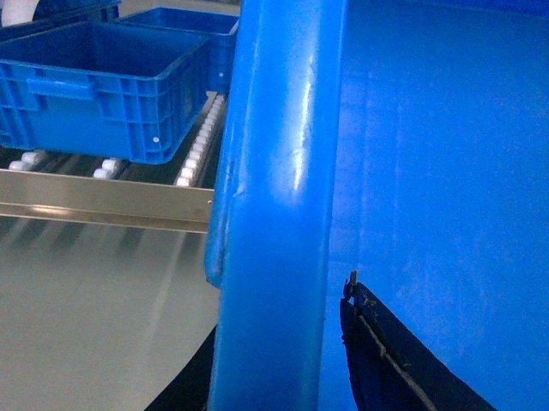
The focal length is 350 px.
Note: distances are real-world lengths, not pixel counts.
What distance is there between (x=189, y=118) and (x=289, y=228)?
812mm

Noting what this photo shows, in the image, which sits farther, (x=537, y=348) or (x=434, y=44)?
(x=434, y=44)

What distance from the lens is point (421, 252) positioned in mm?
211

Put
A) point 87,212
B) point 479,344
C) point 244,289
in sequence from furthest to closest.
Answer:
point 87,212
point 479,344
point 244,289

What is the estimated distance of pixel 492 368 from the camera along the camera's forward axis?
7.88 inches

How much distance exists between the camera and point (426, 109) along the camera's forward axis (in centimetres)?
22.9

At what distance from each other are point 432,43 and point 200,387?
0.26m

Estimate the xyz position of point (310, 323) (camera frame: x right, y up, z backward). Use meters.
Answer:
(0.005, -0.020, -0.064)

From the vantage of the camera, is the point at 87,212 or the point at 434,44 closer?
the point at 434,44

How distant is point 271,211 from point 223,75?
1.02 m

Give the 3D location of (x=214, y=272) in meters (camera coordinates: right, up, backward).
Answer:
(-0.013, -0.011, -0.065)

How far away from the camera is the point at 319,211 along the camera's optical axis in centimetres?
6.5

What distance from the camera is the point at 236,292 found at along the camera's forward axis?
6.2cm

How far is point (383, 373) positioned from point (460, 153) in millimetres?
197

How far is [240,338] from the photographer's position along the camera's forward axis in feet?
0.20

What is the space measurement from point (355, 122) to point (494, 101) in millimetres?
99

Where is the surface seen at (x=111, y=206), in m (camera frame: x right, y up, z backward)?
(-0.313, 0.013, -0.633)

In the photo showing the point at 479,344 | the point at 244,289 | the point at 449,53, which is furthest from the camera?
the point at 449,53

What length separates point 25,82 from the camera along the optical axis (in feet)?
1.86

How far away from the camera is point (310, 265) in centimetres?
6.4

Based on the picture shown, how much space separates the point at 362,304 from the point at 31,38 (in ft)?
2.93

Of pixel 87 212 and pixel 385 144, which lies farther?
pixel 87 212

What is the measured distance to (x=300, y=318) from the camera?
6.3 centimetres
